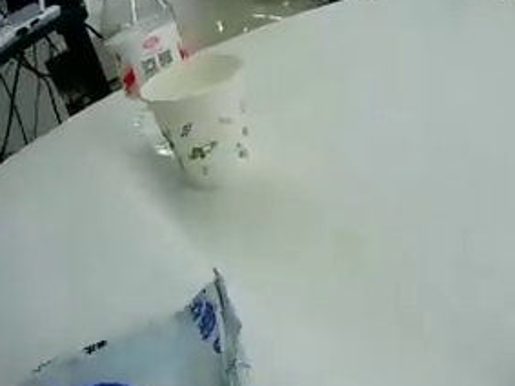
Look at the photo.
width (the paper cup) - 59 mm.
